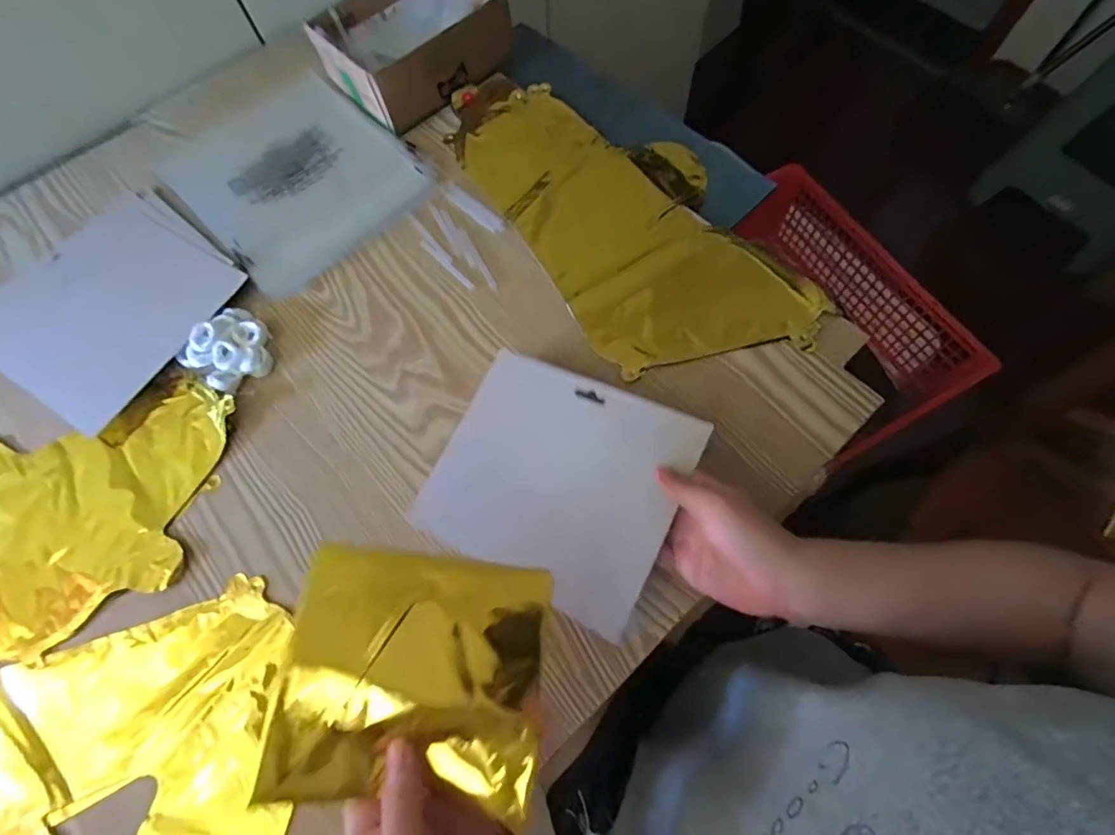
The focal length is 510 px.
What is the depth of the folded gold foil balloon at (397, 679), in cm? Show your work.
Edges: (267, 714), (537, 737)
Physical size ≈ 14.9 cm
Apparent size = √((537 - 267)² + (737 - 714)²) = 271 px
Distance from the camera = focal length · physical size / apparent size = 510 · 14.9 / 271 = 28.0 cm
